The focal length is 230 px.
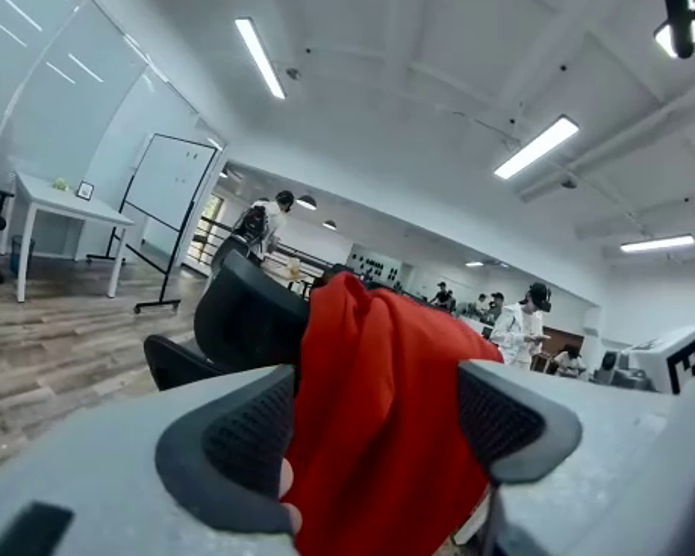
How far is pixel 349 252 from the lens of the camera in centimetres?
613.0

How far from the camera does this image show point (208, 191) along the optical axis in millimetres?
3997

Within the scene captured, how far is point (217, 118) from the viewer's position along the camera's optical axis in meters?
3.176

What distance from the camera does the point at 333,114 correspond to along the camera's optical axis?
3772 mm

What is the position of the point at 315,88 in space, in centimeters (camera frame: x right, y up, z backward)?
(-66.4, 335.2, -331.7)

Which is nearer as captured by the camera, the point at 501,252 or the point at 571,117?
the point at 571,117

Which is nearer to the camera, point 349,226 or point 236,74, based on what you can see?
point 236,74

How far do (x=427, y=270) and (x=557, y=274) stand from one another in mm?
3040

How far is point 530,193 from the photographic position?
3.215 m

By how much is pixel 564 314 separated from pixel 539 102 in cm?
503.1

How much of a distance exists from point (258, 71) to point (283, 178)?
191.0 cm

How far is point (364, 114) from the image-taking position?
3.689 metres

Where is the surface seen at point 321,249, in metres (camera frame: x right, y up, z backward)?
(-0.709, 0.779, -6.209)

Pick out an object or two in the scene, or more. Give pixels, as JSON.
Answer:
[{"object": "red garment", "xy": [379, 387]}]

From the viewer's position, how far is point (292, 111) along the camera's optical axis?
3.836 m

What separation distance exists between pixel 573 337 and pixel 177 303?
7.797 metres

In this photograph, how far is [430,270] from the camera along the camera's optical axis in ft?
18.423

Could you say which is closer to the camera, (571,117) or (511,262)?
(571,117)
